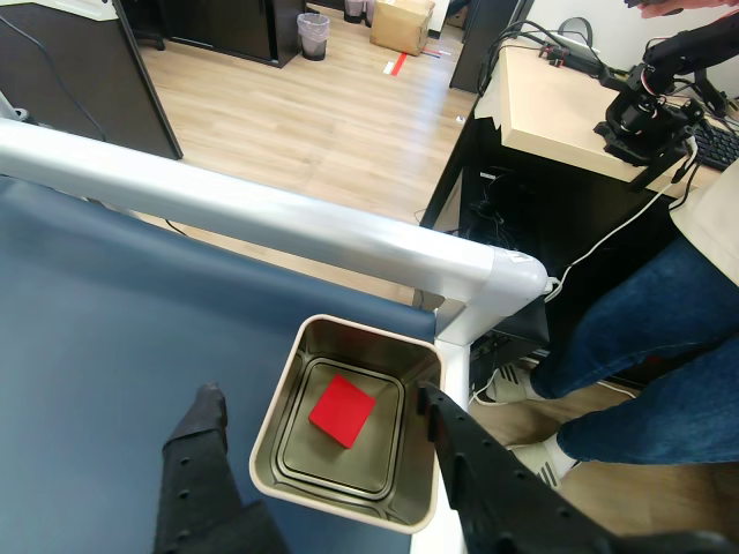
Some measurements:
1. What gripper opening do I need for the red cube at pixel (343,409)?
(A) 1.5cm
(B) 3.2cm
(B) 3.2cm
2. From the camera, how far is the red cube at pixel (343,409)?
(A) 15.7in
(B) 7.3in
(B) 7.3in
